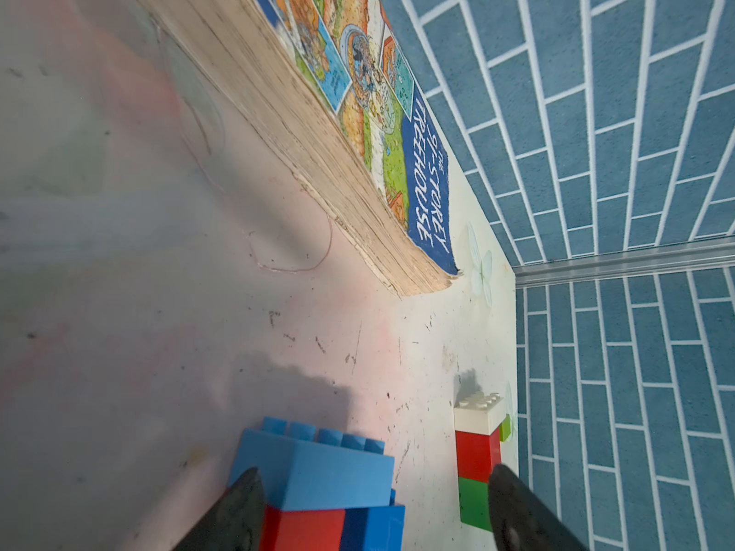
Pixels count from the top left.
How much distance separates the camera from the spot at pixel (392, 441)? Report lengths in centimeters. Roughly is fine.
19 centimeters
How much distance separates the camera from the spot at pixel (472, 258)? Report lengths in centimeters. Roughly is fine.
37 centimeters
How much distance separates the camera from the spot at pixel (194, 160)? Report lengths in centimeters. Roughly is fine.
12 centimeters
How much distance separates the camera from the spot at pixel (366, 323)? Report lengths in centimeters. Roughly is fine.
19 centimeters
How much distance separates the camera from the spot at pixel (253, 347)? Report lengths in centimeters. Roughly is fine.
12 centimeters
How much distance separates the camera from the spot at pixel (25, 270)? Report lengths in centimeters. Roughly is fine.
8 centimeters
